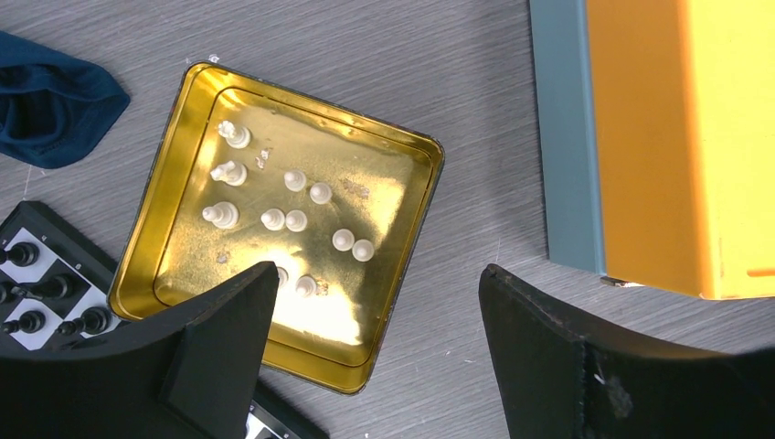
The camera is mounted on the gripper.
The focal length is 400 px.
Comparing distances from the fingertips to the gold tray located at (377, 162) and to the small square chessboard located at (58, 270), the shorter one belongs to the gold tray.
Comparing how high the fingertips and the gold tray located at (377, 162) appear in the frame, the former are lower.
